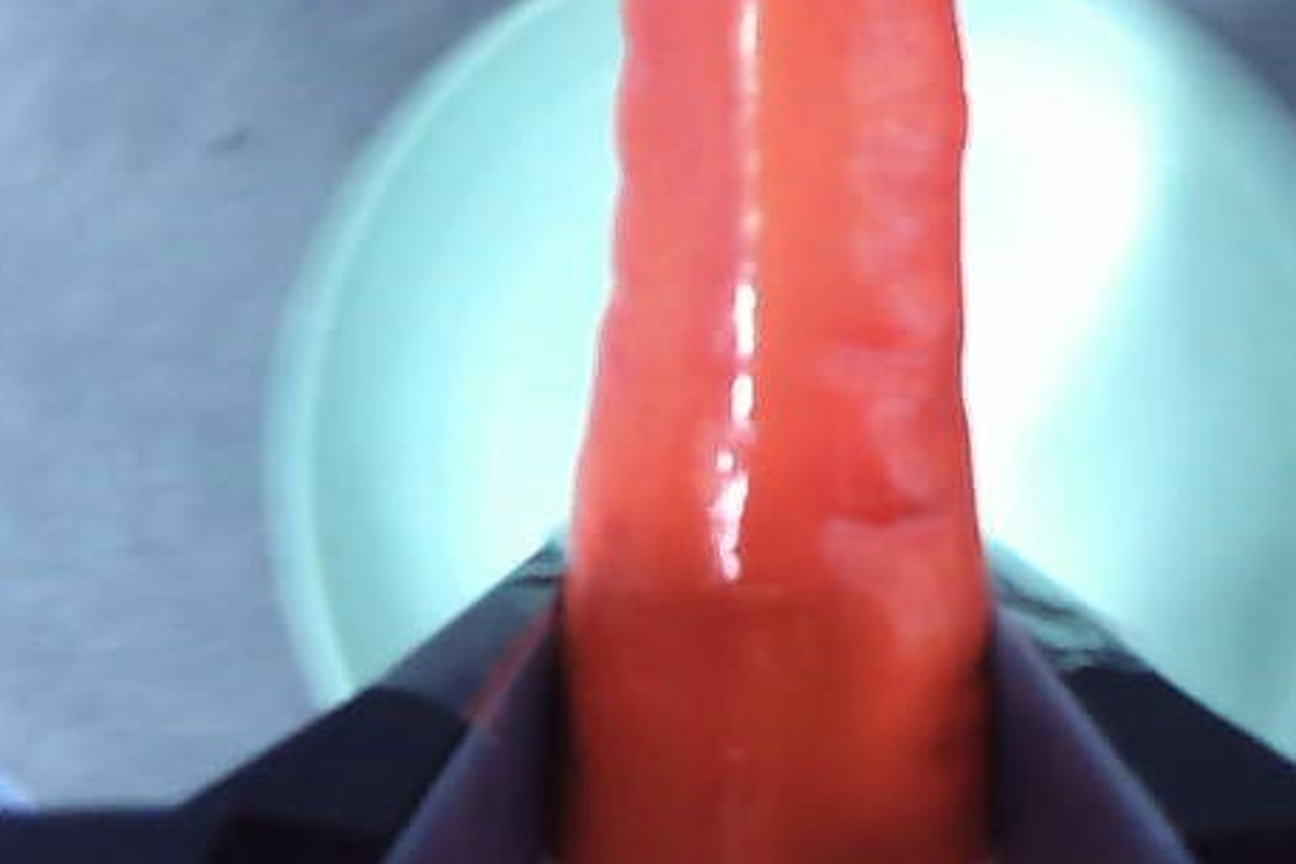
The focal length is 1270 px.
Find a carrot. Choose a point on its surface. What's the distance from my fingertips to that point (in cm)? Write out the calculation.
Where the fingertips would meet: at (769, 572), depth ≈ 13.4 cm
Carrot: at (777, 583), depth ≈ 9.7 cm
Ahead = object depth − fingertip depth = 9.7 − 13.4 = -3.7 cm
Right of the fingertips ≈ 0.1 cm
Down from the fingertips ≈ -0.6 cm
Straight-line distance = √(ahead² + right² + down²) = √((-3.7)² + 0.1² + (-0.6)²) = 3.7 cm
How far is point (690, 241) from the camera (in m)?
0.104
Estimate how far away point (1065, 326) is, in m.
0.241
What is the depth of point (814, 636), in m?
0.097
